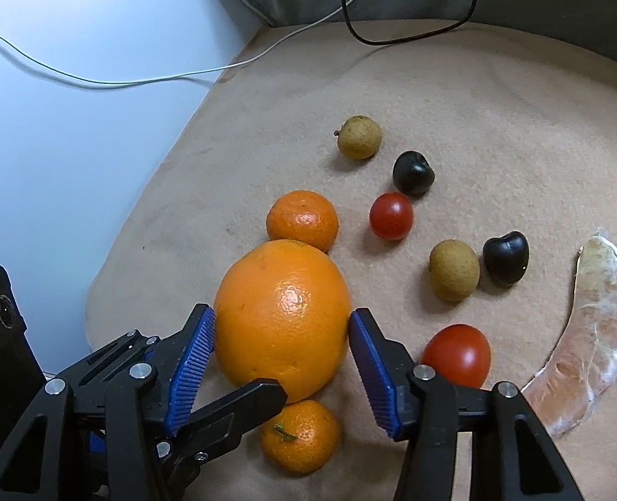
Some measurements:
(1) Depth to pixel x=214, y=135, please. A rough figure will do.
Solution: approximately 0.29 m
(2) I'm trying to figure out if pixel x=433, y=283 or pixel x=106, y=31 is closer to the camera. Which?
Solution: pixel x=433, y=283
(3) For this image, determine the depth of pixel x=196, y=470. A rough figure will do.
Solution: approximately 0.08 m
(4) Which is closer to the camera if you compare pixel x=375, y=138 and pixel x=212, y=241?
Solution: pixel x=375, y=138
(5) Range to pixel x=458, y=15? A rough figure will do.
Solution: approximately 0.19 m
